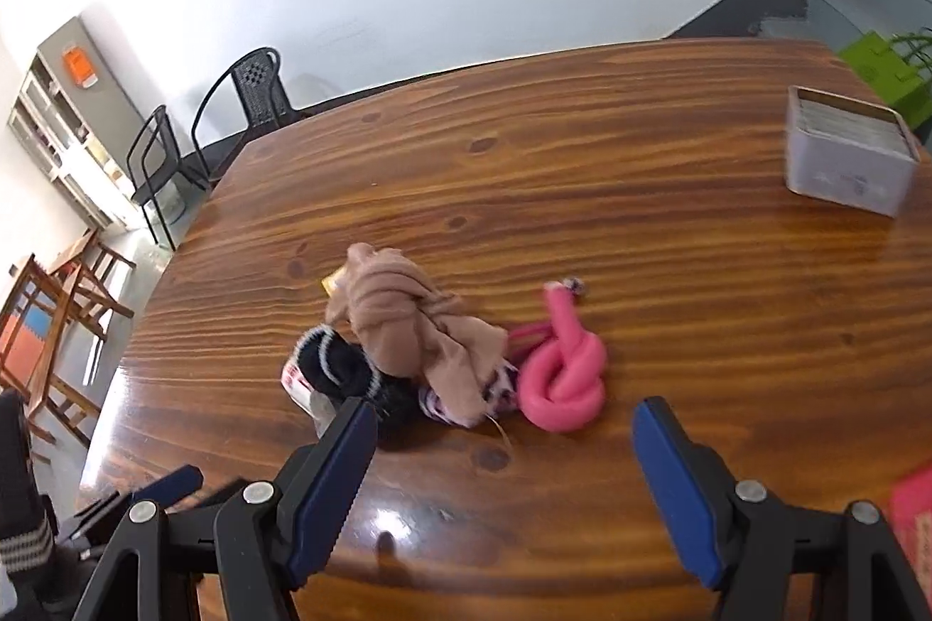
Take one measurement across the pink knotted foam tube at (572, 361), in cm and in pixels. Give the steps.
Physical size ≈ 4.0 cm
Opposite edges: (533, 351), (602, 370)
Size in the image = √((602 − 533)² + (370 − 351)²) = 72 px
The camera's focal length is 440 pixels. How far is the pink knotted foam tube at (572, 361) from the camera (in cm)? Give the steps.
Distance = focal length × physical size ÷ size in the image = 440 × 4.0 ÷ 72 = 24.4 cm
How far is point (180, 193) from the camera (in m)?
2.447
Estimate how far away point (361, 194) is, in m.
0.440
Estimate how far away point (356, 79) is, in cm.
185.5
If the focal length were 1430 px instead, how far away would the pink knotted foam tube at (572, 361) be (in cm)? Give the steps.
Distance = focal length × physical size ÷ size in the image = 1430 × 4.0 ÷ 72 = 79.4 cm
